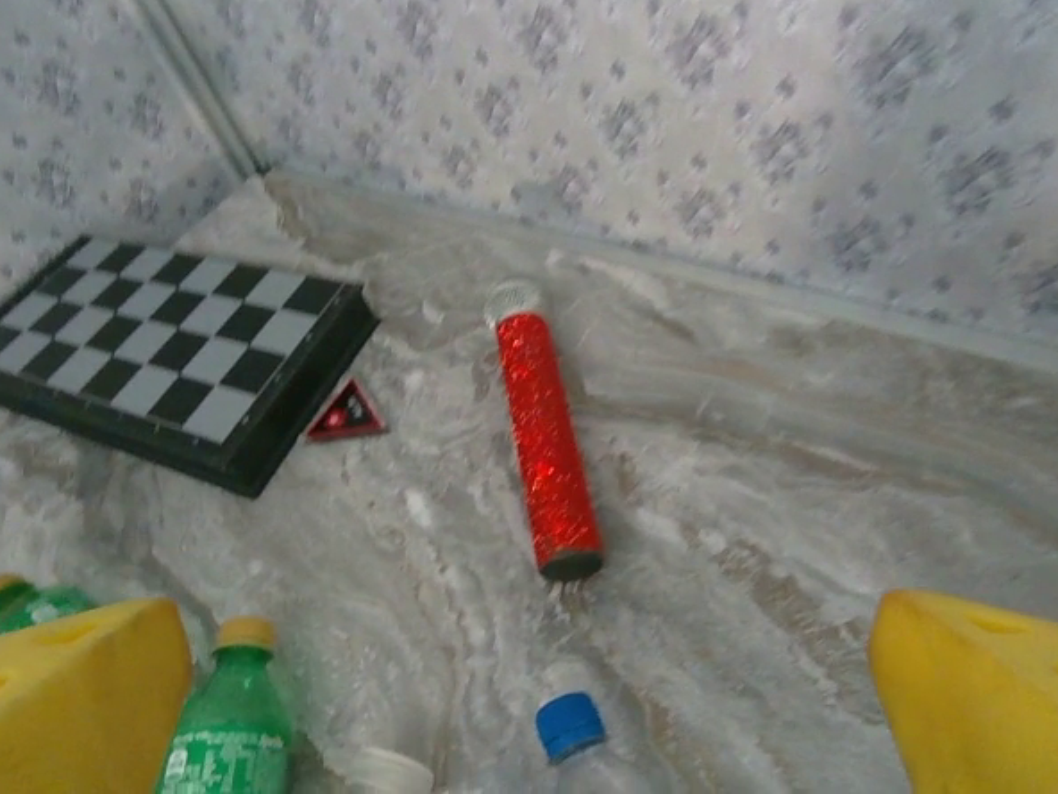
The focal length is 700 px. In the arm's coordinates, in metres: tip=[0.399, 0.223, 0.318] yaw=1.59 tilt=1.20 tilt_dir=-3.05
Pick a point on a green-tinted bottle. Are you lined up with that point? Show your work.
Green-tinted bottle: pixel (231, 741)
Going straight down, the gripper lands: below the picture
Error right in the picture ~ -0.193 m
Error up in the picture ~ 0.059 m
Picture right, in the arm's axes = (cos(yaw), sin(yaw)) = (cos(1.59), sin(1.59)) = (-0.019, 1.000)
Picture up, in the arm's axes = (-sin(yaw), cos(yaw)) = (-1.000, -0.019)
Move = error right * picture right + error up * picture up = -0.193 * (-0.019, 1.000) + 0.059 * (-1.000, -0.019) = (-0.055, -0.194) m
New position = tip + move = (0.399, 0.223) + (-0.055, -0.194) = (0.344, 0.029) m
Length of the move = sqrt((-0.055)**2 + (-0.194)**2) = 0.202 m
Lined up (within 0.02 m)? 0.202 >= 0.02, so no
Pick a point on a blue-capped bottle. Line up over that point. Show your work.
Blue-capped bottle: pixel (569, 726)
Going straight down, the gripper lands: below the picture
Error right in the picture ~ -0.032 m
Error up in the picture ~ 0.058 m
Picture right, in the arm's axes = (cos(yaw), sin(yaw)) = (cos(1.59), sin(1.59)) = (-0.019, 1.000)
Picture up, in the arm's axes = (-sin(yaw), cos(yaw)) = (-1.000, -0.019)
Move = error right * picture right + error up * picture up = -0.032 * (-0.019, 1.000) + 0.058 * (-1.000, -0.019) = (-0.057, -0.033) m
New position = tip + move = (0.399, 0.223) + (-0.057, -0.033) = (0.342, 0.190) m
Length of the move = sqrt((-0.057)**2 + (-0.033)**2) = 0.066 m
Lined up to begin with (within 0.02 m)? 0.066 >= 0.02, so no
